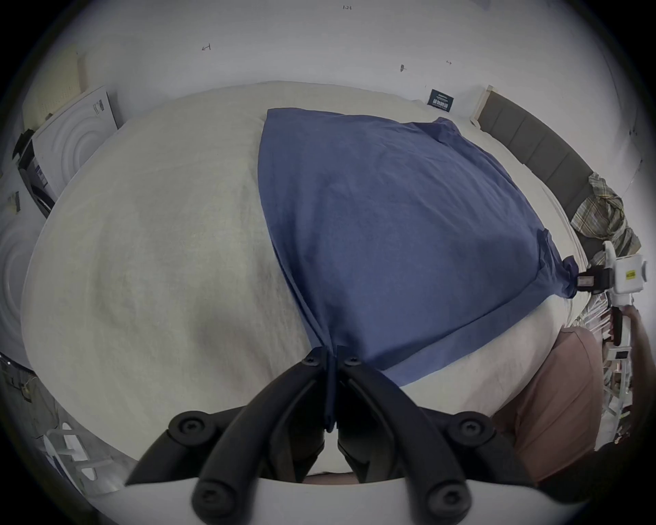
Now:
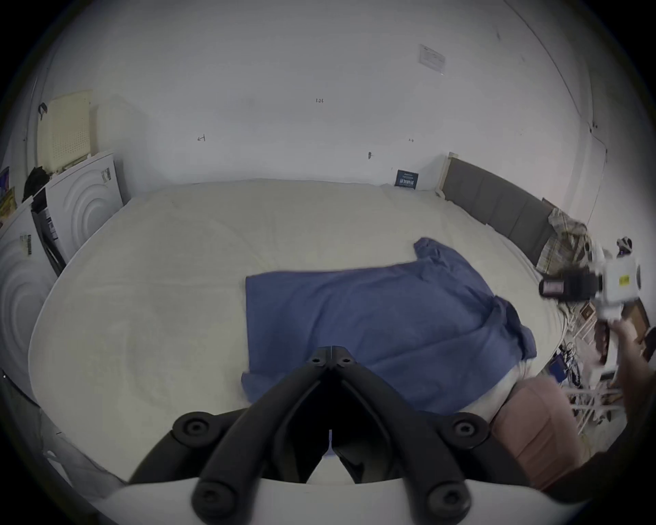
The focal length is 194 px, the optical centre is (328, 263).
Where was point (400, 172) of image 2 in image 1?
[434, 92]
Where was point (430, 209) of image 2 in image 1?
[467, 131]
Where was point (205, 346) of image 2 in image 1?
[189, 227]
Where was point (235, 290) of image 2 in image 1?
[241, 160]
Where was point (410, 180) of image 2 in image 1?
[444, 103]
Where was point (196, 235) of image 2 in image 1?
[196, 123]
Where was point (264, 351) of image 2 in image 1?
[277, 228]
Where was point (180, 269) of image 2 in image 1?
[173, 153]
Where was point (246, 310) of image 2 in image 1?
[255, 178]
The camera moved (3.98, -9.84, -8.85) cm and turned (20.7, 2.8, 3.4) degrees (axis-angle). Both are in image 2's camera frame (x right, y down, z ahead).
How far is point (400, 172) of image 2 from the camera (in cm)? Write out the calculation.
Match in image 1: (434, 92)
Lens distortion: too large to triangulate
Depth ~ 115.1 cm
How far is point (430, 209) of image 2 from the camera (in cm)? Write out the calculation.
Match in image 1: (467, 131)
Lens distortion: too large to triangulate
Depth ~ 86.5 cm
